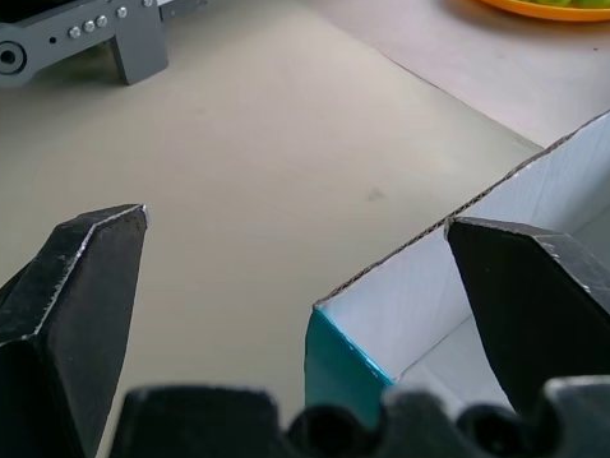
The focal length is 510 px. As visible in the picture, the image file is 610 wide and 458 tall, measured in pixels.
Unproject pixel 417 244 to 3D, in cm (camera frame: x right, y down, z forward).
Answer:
(3.0, 0.4, 13.9)

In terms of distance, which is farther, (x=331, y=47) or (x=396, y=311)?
(x=331, y=47)

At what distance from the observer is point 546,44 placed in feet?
1.419

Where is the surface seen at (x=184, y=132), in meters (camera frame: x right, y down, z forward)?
(-0.082, -0.066, 0.335)

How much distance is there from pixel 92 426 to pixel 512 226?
76 millimetres

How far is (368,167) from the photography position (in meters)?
0.317

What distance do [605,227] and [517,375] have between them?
0.791ft

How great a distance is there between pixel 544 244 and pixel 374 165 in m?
0.244

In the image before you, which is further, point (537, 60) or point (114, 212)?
point (537, 60)

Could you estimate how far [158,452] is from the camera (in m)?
0.046

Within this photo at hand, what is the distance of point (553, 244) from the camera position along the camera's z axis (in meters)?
0.079

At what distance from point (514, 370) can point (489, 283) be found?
15 millimetres

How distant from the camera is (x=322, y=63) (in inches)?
15.86

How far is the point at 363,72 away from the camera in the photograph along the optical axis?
39.6 centimetres

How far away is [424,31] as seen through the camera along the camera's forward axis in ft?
1.465

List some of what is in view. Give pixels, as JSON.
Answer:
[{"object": "shoebox", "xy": [573, 227]}]

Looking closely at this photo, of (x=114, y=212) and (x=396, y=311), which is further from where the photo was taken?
(x=396, y=311)

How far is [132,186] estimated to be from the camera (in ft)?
0.979
